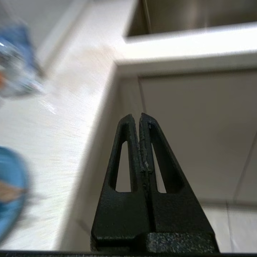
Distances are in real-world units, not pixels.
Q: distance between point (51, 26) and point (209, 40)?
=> 41.3cm
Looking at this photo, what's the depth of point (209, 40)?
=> 53.0cm
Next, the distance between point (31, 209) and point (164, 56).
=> 41.3cm
